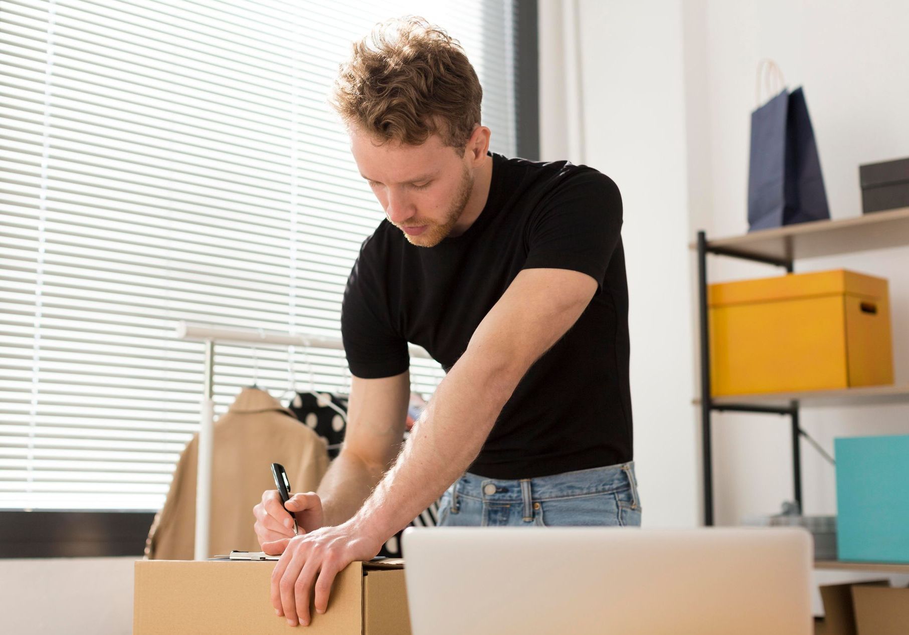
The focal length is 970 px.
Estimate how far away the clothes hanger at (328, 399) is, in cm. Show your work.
Edges: (331, 337), (335, 431)
Actual size ≈ 20.3 cm
Size in the image = √((335 − 331)² + (431 − 337)²) = 94 px
Depth = focal length × actual size ÷ size in the image = 970 × 20.3 ÷ 94 = 209.5 cm
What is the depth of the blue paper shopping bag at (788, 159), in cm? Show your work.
Edges: (781, 91), (803, 223)
Actual size ≈ 33.1 cm
Size in the image = √((803 − 781)² + (223 − 91)²) = 134 px
Depth = focal length × actual size ÷ size in the image = 970 × 33.1 ÷ 134 = 239.6 cm
